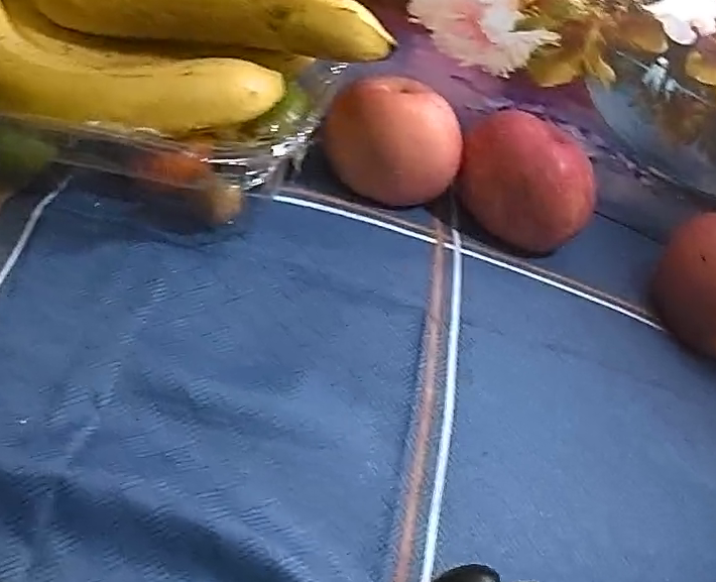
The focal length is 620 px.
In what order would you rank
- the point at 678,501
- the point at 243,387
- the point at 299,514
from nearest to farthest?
the point at 299,514 → the point at 243,387 → the point at 678,501

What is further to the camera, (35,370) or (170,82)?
(170,82)

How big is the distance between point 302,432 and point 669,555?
0.583ft

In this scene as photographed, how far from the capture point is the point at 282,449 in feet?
0.731

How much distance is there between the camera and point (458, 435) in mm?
249

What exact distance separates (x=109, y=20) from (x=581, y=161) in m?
0.249

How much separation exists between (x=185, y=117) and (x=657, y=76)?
278 millimetres

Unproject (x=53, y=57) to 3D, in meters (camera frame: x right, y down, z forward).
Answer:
(-0.130, -0.112, 0.245)

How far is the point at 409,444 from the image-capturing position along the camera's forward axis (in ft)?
0.786

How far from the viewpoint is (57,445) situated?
196 mm

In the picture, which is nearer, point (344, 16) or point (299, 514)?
point (299, 514)

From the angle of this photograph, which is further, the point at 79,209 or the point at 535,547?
the point at 79,209

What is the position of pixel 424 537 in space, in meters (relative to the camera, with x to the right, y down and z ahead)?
(0.027, 0.089, 0.217)

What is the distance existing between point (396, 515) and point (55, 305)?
163 millimetres

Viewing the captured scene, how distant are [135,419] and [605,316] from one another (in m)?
0.249

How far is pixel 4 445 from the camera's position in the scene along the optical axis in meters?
0.189

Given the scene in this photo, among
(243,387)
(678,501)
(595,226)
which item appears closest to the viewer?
(243,387)

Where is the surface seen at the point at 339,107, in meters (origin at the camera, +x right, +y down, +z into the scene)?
(-0.007, -0.095, 0.312)

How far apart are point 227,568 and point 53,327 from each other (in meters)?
0.121

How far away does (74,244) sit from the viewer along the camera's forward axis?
26.0cm

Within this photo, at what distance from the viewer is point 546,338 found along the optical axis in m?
0.298

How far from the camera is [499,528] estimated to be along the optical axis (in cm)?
22.7

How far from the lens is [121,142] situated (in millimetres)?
243
